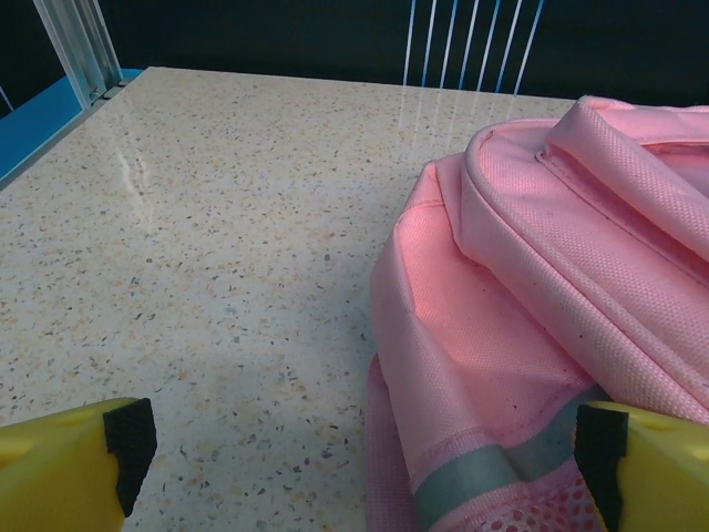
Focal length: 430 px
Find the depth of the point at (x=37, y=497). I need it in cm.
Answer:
6.4
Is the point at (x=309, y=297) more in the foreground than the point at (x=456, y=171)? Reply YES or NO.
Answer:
NO.
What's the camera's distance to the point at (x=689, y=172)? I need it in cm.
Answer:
14.1
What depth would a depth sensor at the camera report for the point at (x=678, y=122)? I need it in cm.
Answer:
15.4
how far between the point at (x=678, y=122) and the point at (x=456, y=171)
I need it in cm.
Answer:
8.1
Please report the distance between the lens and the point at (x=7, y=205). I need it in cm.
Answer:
27.0
